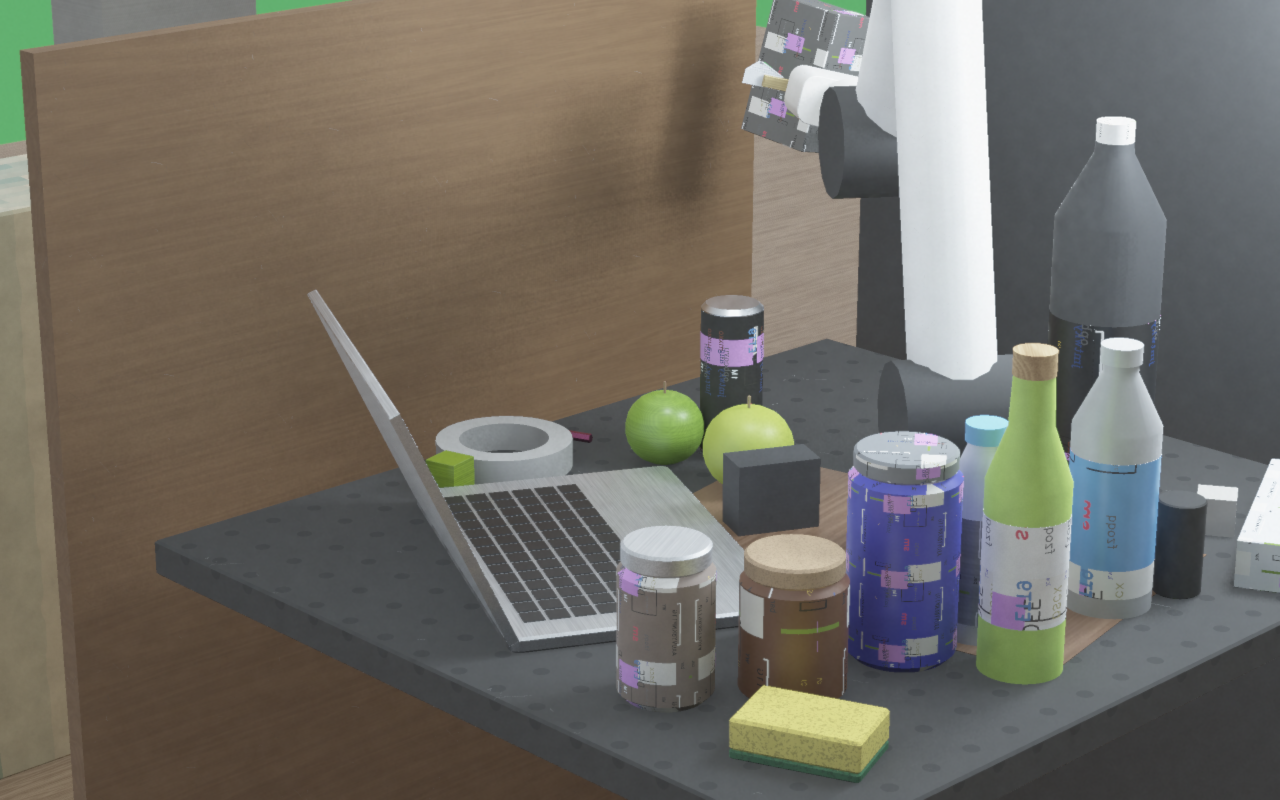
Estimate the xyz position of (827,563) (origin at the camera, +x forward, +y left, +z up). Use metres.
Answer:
(1.748, -0.124, -0.108)

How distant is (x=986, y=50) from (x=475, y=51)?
1.559ft

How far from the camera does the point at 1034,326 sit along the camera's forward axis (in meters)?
2.461

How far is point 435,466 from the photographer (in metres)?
2.156

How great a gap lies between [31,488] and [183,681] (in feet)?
3.311

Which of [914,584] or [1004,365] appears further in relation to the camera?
[1004,365]

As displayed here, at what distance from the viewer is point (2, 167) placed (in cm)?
330.1

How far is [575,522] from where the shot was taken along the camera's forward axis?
2068mm

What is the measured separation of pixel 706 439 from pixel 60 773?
1439mm

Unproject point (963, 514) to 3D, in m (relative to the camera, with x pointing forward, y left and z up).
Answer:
(1.849, -0.226, -0.080)

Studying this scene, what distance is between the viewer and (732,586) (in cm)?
194.8

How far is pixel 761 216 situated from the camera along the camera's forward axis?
233.41 inches

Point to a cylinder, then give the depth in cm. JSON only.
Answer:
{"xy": [1179, 544], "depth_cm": 194.2}

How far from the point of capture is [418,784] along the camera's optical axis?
98.00 inches

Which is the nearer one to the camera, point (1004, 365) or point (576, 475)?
point (1004, 365)

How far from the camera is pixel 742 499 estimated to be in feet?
6.778

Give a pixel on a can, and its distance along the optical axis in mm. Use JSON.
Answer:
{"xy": [730, 354], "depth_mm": 2207}

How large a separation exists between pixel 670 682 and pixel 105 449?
2.034 ft

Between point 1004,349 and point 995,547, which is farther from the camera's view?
point 1004,349
